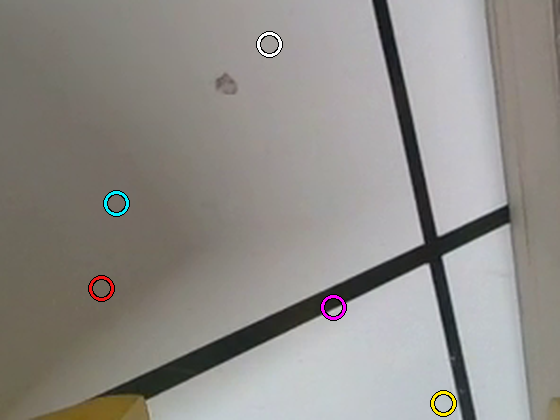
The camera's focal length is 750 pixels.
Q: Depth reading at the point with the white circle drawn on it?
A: 12.7 centimeters
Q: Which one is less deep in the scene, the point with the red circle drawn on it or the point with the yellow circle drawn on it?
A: The point with the red circle drawn on it
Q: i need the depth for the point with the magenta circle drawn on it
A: 13.6 centimeters
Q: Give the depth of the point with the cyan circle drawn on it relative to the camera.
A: 11.3 centimeters
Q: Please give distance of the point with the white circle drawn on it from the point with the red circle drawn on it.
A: 4.9 centimeters
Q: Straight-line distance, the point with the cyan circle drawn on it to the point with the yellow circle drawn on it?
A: 8.0 centimeters
